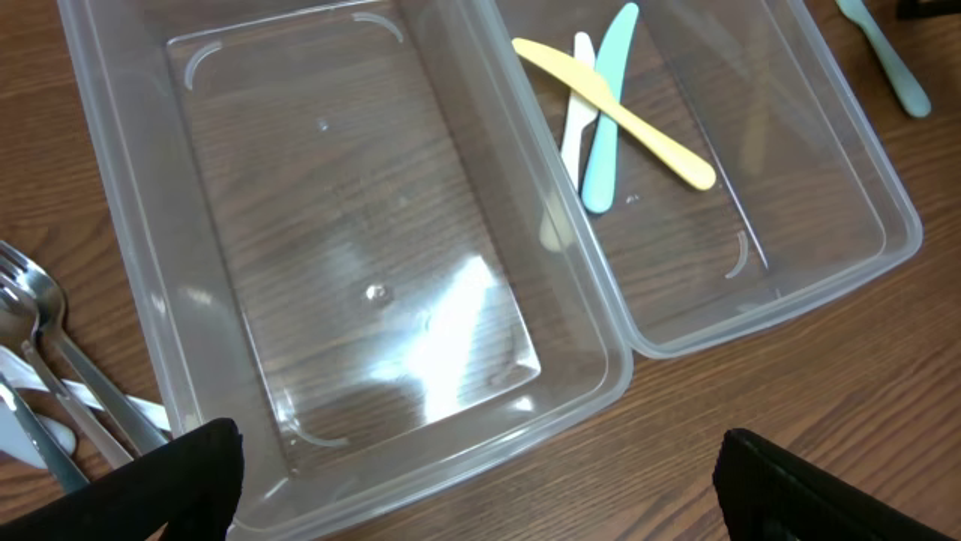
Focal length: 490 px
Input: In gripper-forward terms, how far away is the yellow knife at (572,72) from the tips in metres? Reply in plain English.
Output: Counting only the direction the gripper points, the yellow knife at (572,72) is ahead of the jaw tips by 0.306 m.
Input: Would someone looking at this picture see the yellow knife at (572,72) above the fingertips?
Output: Yes.
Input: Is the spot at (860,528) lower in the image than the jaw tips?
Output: Yes.
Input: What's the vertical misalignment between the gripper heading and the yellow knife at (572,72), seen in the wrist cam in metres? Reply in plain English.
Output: The up/down move of the end effector in its own frame that lines it up with the yellow knife at (572,72) is 0.047 m up.
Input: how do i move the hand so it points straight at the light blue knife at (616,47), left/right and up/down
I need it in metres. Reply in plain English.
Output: The horizontal and vertical correction to target the light blue knife at (616,47) is 0.099 m right and 0.063 m up.
